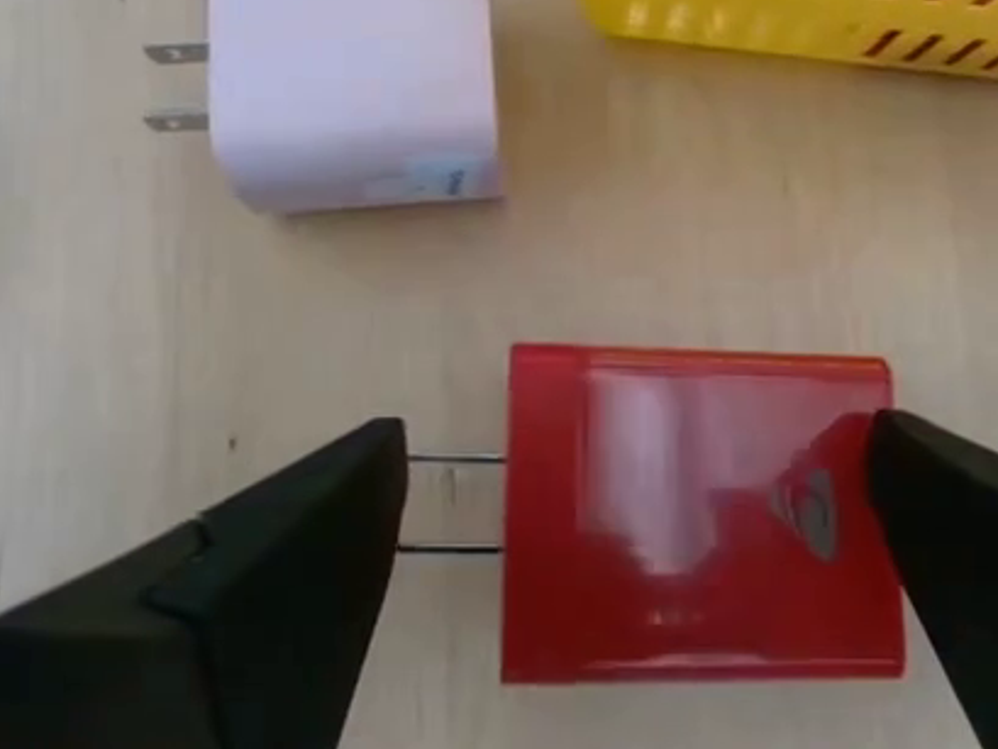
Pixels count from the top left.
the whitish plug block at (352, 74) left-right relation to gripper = Left
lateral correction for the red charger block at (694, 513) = 0.5 centimetres right
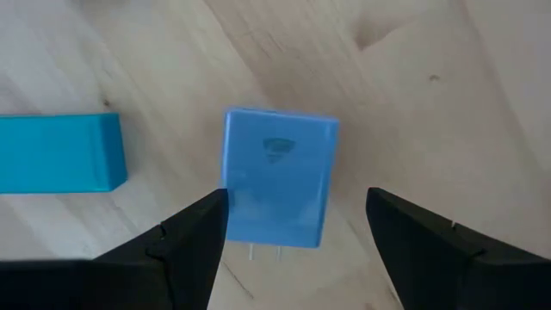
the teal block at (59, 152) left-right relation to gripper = Left
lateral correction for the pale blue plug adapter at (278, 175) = 0.9 centimetres left
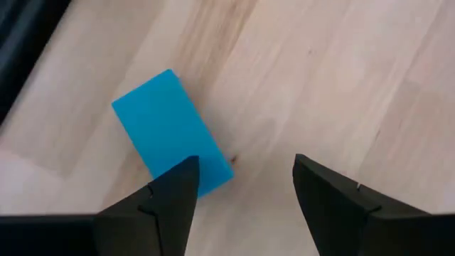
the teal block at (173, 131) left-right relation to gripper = Left
